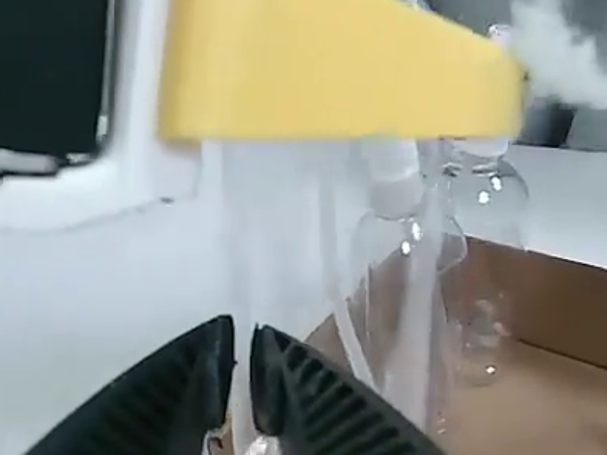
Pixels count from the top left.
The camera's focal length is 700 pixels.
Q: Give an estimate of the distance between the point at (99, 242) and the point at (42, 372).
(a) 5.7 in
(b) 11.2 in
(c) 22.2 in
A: (a) 5.7 in
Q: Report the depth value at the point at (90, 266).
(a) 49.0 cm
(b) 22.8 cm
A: (a) 49.0 cm
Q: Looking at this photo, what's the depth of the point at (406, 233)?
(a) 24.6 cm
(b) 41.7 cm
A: (a) 24.6 cm
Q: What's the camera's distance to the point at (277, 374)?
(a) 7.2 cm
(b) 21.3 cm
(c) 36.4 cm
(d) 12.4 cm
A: (d) 12.4 cm
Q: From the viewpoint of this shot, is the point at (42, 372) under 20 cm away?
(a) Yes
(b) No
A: (b) No
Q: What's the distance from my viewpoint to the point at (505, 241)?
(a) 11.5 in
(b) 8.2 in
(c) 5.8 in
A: (a) 11.5 in
